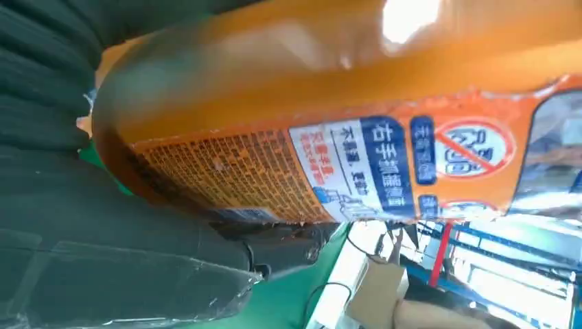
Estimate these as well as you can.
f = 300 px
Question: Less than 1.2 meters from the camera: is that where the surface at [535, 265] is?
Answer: No.

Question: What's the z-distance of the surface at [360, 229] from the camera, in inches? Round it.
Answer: 32 inches.

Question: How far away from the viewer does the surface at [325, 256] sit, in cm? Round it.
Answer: 69 centimeters.

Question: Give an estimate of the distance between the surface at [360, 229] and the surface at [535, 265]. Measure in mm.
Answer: 2396 millimeters.

